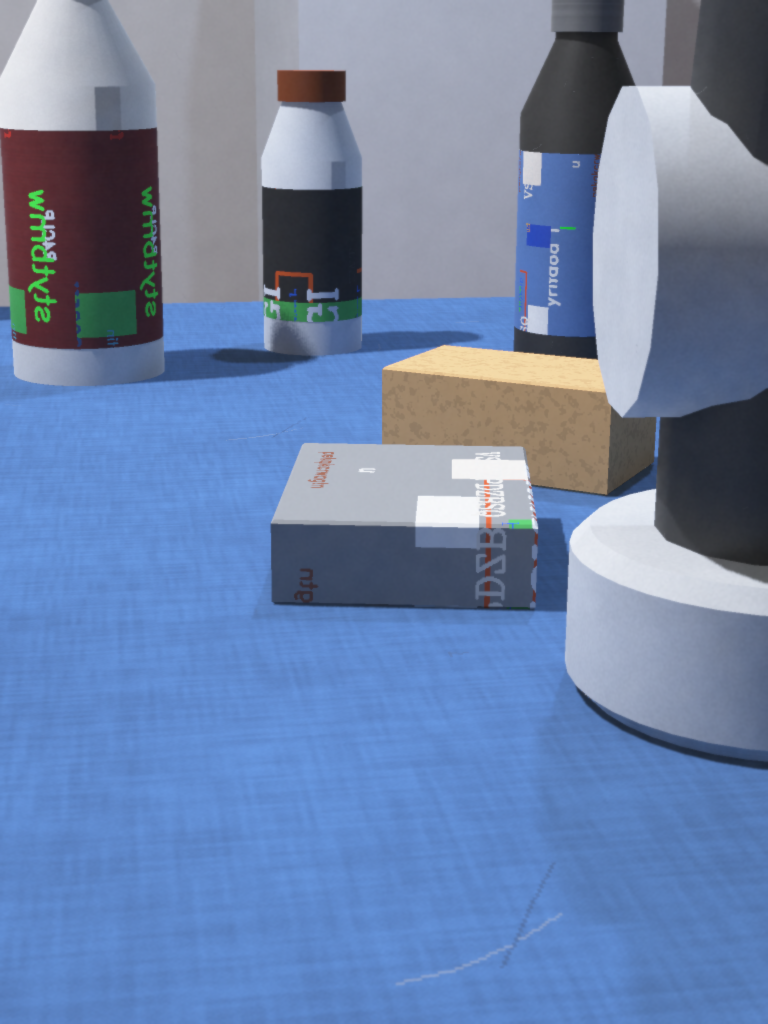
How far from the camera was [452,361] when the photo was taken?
0.53 m

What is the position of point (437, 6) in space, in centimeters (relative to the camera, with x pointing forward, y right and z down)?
(207.2, 6.9, -65.2)

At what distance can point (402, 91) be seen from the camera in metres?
2.10

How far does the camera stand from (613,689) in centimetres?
32.1

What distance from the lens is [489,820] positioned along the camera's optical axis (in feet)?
0.94

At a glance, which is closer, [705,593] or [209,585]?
[705,593]

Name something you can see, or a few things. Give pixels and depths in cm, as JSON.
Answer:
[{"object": "box", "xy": [406, 527], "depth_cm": 38.7}]

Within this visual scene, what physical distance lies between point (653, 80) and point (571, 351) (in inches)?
62.04

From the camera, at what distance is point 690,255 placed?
287 mm

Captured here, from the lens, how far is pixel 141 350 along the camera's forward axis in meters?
0.66

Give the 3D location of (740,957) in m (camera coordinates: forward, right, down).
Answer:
(0.243, 0.054, 0.067)

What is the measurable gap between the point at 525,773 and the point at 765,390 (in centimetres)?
8.6

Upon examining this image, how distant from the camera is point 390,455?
0.45 m

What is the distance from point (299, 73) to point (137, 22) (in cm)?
256.5

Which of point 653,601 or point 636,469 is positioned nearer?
point 653,601

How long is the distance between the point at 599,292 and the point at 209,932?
16.3cm

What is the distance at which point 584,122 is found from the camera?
0.65 metres

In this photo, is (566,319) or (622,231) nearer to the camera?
(622,231)
